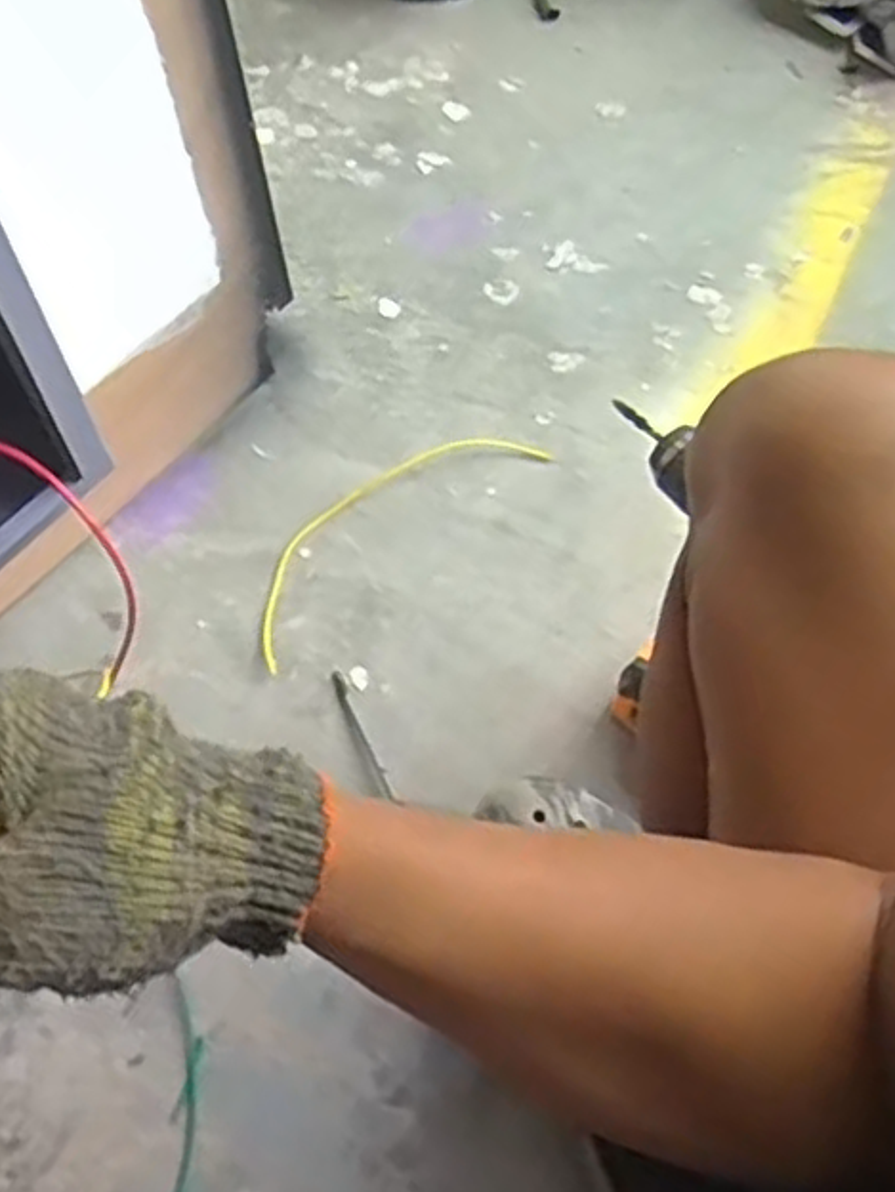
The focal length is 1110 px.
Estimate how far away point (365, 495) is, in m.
0.837
